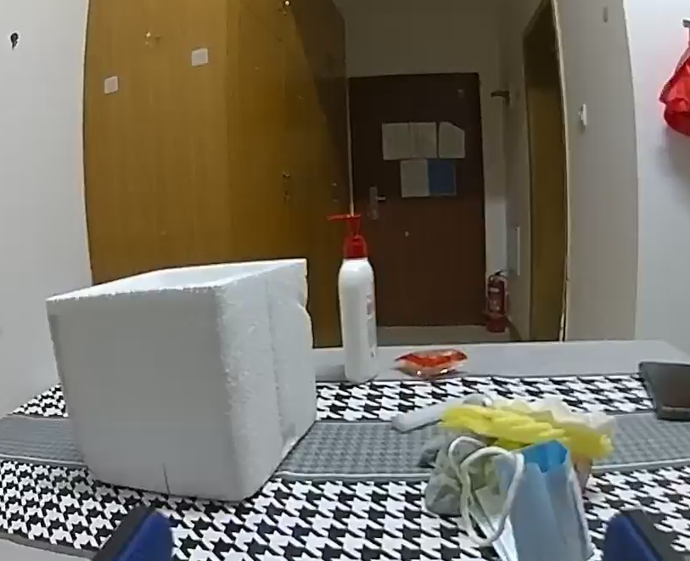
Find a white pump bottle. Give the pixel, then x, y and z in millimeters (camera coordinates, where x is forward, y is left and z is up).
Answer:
(358,310), at (608, -16, -35)

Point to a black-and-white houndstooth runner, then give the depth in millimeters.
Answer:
[351, 523], 326 millimeters

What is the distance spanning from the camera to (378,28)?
398.7cm

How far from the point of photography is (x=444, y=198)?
4083 mm

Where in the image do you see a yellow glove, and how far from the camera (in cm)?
(520, 425), 30.3 cm

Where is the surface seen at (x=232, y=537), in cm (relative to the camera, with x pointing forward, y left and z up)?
(31.4, 7.9, -17.0)

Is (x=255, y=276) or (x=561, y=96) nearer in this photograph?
(x=255, y=276)

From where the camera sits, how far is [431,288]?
4.189 metres

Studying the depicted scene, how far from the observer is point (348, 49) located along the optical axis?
405.4 centimetres

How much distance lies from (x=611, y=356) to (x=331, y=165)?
294.8 centimetres

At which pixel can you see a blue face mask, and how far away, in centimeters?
[542,518], 22.2 centimeters

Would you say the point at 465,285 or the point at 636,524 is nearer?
the point at 636,524

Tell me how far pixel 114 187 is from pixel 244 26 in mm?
754

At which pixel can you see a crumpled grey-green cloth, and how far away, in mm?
(449, 479), 333 mm

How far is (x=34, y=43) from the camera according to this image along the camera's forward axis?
1.404m

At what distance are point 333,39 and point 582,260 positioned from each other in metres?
2.541

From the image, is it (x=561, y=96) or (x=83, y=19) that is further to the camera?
(x=561, y=96)

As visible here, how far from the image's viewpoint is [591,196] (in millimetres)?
1839

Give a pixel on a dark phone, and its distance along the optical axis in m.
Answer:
(681, 389), 0.476 m

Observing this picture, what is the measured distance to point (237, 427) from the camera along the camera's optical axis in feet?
1.142

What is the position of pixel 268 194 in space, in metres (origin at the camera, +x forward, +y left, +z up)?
(2.097, 0.312, 0.354)

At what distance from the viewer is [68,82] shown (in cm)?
162.2

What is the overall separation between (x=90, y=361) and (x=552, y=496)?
339mm
